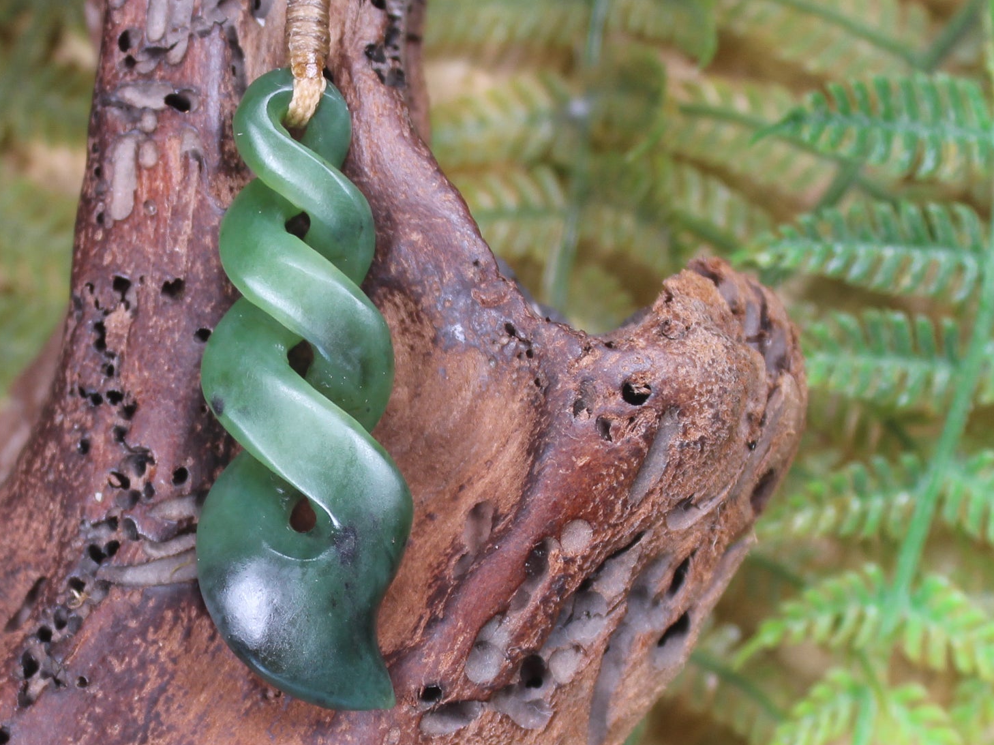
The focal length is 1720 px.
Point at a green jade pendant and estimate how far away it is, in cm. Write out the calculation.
Pixel: (300, 420)
Opposite edges: (283, 68), (313, 703)
Span in the image = √((313 − 283)² + (703 − 68)²) = 636 px
Physical span ≈ 5.9 cm
Distance from the camera = focal length × physical span ÷ span in the image = 1720 × 5.9 ÷ 636 = 16.0 cm
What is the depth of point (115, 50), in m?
0.175
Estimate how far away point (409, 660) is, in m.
0.166
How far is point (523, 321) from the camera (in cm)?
17.0
